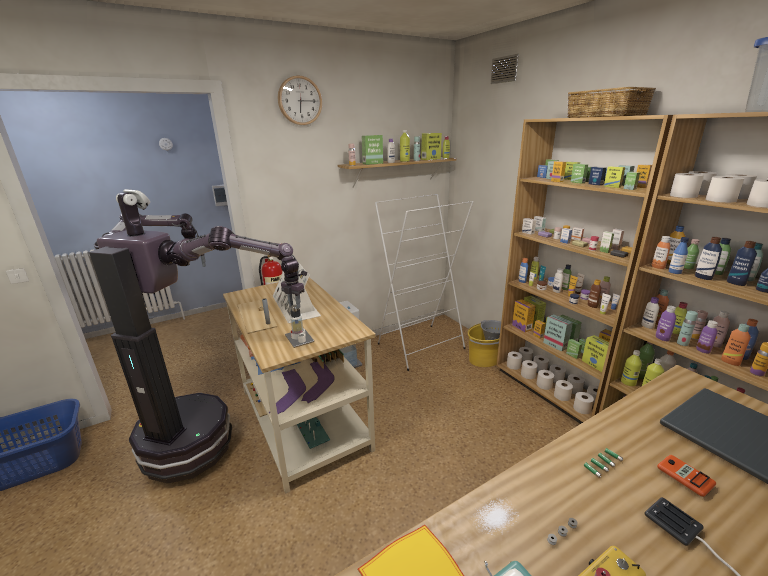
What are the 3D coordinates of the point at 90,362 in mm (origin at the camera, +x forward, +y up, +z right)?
(2498, -488, -1922)

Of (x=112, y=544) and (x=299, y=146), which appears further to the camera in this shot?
(x=299, y=146)

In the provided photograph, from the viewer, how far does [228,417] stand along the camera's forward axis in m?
2.38

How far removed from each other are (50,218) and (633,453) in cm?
433.2

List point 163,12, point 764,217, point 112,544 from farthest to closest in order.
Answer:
point 163,12 > point 112,544 > point 764,217

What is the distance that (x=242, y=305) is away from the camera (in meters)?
2.36

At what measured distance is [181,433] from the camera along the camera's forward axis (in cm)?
214.4

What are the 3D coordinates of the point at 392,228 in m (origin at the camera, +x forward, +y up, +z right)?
(3.334, 0.520, 0.074)

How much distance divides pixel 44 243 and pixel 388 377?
2349 millimetres

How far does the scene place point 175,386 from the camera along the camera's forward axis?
116.93 inches

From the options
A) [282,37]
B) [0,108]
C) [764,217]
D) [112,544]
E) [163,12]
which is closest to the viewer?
[764,217]

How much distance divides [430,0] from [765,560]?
2.56 m

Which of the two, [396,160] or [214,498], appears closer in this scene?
[214,498]

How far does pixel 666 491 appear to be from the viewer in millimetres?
1060

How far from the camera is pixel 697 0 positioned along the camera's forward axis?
175.3 centimetres

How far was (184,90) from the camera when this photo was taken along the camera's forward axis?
225.1 cm

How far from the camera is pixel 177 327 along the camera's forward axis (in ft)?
12.66

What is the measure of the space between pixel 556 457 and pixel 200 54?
270.7 centimetres

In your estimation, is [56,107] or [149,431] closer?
[149,431]

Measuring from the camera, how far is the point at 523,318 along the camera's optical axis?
2.77 m

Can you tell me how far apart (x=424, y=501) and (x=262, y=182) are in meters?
2.24

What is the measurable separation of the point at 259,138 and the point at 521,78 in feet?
6.01

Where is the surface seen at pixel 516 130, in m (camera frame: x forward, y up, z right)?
(2.746, 1.134, 0.954)
